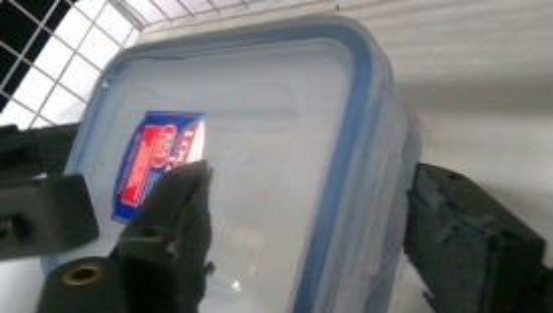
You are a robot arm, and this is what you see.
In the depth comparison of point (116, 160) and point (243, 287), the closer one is point (243, 287).
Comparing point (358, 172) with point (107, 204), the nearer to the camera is point (358, 172).
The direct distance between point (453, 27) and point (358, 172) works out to 11.6 cm.
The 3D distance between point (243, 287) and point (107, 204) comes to 6.7 cm.
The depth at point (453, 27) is 17.3 cm.
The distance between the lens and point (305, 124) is 9.3 cm.
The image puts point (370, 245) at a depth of 9.2 cm.
